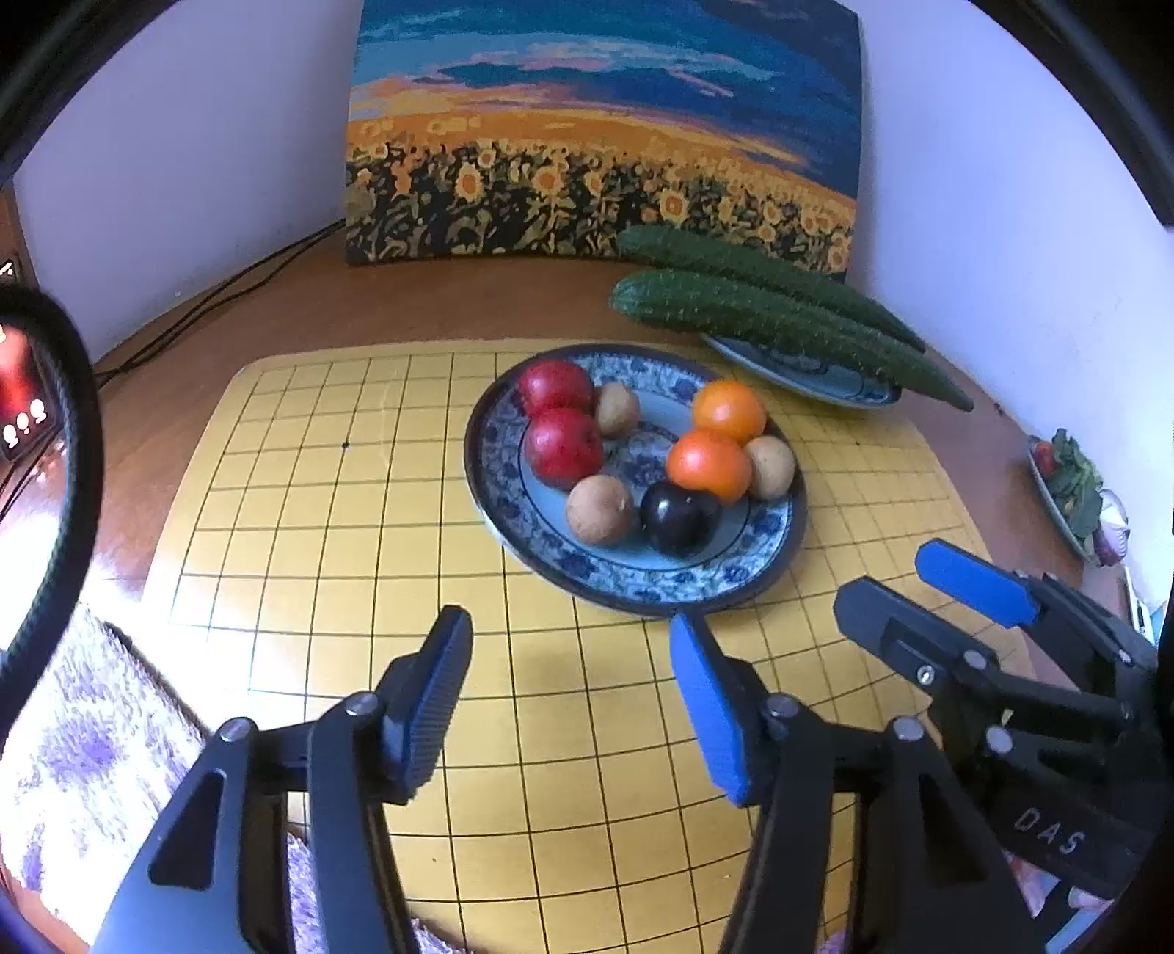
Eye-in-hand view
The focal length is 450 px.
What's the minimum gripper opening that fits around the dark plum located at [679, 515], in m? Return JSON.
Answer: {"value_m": 0.028}
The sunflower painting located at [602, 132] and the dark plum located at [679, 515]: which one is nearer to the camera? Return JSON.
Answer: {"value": "dark plum"}
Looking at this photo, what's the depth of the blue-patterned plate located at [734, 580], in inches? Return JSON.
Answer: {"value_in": 6.2}
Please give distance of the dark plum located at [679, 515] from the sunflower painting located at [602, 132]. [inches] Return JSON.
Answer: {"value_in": 13.0}
